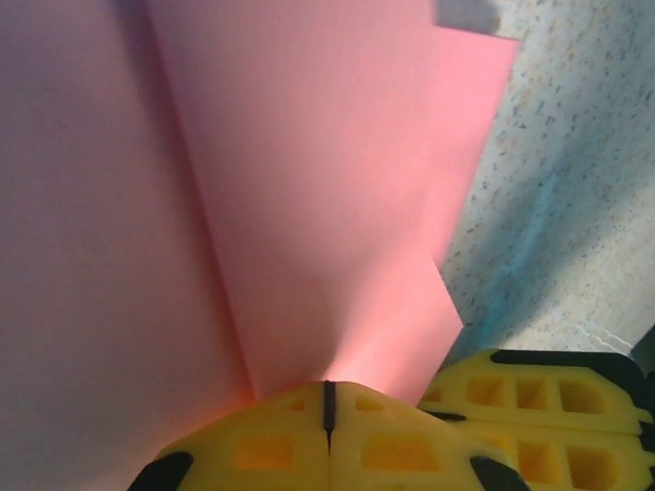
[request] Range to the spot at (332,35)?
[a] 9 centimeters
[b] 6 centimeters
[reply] [b] 6 centimeters
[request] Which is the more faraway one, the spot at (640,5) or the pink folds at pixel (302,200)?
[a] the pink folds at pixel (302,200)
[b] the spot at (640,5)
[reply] [b] the spot at (640,5)
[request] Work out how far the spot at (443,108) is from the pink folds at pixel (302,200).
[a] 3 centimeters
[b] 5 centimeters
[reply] [a] 3 centimeters
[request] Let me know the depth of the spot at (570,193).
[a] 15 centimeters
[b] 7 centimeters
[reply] [a] 15 centimeters
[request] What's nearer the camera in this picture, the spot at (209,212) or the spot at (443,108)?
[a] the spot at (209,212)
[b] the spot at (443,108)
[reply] [a] the spot at (209,212)
